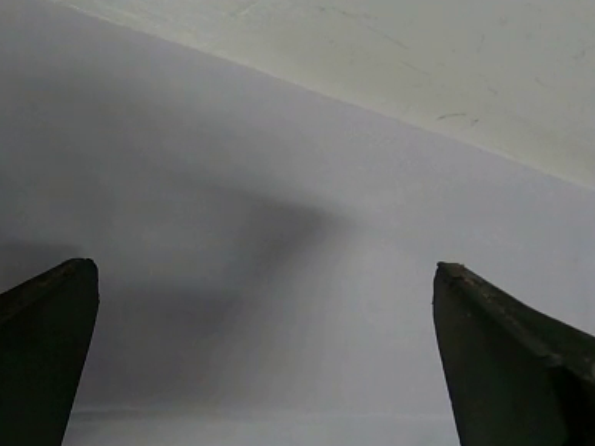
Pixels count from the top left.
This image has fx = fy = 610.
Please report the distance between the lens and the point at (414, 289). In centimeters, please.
22.1
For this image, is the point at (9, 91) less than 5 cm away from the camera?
Nope.
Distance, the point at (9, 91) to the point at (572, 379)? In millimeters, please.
122
